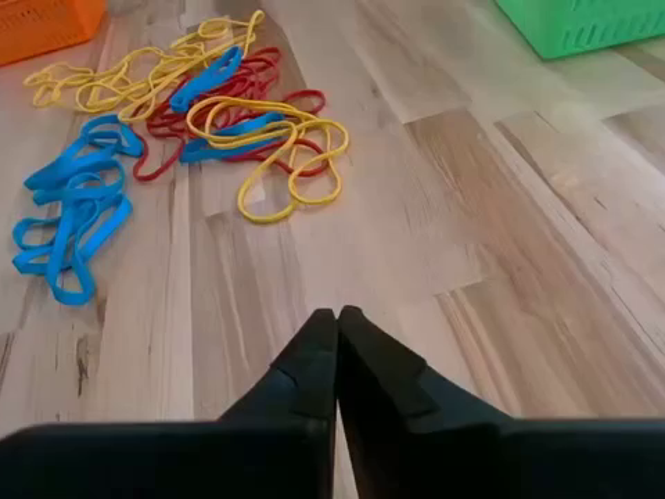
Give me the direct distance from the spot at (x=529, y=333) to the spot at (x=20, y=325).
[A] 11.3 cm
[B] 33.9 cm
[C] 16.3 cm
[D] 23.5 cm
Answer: [D] 23.5 cm
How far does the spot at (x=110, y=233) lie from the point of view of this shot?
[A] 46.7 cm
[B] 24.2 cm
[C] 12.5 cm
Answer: [B] 24.2 cm
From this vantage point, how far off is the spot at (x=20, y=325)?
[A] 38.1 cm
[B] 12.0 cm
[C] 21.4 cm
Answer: [C] 21.4 cm
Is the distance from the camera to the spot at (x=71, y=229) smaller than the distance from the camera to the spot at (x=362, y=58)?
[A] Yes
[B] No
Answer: [A] Yes
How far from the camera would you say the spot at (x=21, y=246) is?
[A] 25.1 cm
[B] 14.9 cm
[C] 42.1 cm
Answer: [A] 25.1 cm
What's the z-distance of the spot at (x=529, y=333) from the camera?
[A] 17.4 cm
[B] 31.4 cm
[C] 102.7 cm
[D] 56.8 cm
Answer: [A] 17.4 cm
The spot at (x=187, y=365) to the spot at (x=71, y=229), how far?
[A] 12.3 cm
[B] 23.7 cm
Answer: [A] 12.3 cm
